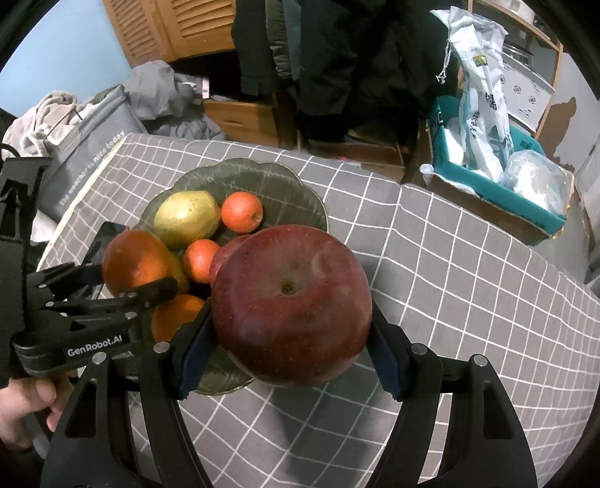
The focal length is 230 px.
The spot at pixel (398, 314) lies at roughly 18 centimeters from the camera.
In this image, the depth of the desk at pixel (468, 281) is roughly 20 centimeters.
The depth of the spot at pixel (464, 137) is 33 centimeters.
